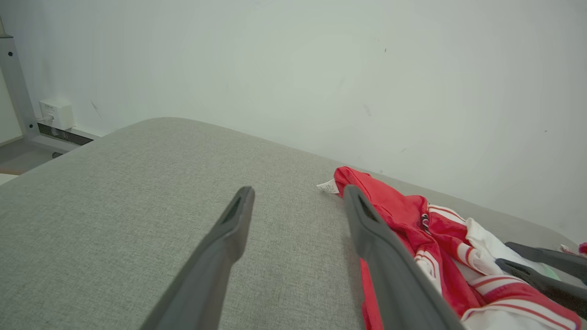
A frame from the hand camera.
How far does point 330,316 lie from the point of view of this shot? Use metres. A rough figure will do. Digits only.
0.18
Along the viewing direction, how far away is point 66,233? Use metres. A rough figure will do. Digits only.
0.18
Compare the depth of point 190,212 and point 431,41; which is closer to the camera?
point 190,212
What's the length of the vector from point 190,212 to point 135,170? Use metres. A rough figure will do. Digits only.
0.10
I want to know how far point 59,93 is from point 330,316. Use metres. A rough figure will do. Digits only.
1.05
Compute the depth of point 59,93 in camera coordinates. Use metres. A rough figure will do. Digits only.
0.73
